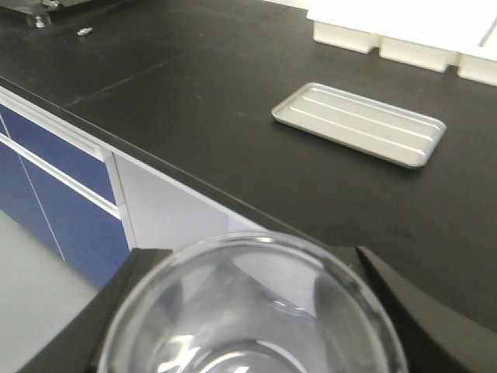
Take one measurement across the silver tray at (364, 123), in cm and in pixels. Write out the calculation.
Physical size ≈ 24.2 cm
Edge pixels: (287, 98), (434, 147)
Size in pixels = √((434 − 287)² + (147 − 98)²) = 155 px
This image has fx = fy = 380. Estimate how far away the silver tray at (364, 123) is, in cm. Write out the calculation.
Depth = focal length × physical size / size in pixels = 380 × 24.2 / 155 = 59.3 cm
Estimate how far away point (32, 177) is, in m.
1.001
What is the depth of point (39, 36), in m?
0.926
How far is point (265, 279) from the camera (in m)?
0.110
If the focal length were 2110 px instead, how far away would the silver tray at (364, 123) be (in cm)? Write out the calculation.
Depth = focal length × physical size / size in pixels = 2110 × 24.2 / 155 = 329.4 cm
